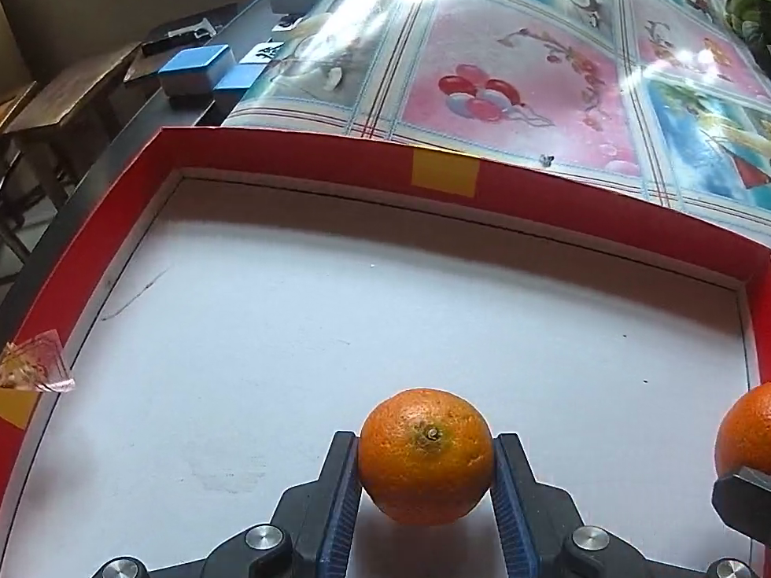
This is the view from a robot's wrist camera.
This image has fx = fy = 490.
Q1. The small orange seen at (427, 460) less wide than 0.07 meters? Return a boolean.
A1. true

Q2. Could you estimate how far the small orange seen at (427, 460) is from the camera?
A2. 0.103 meters

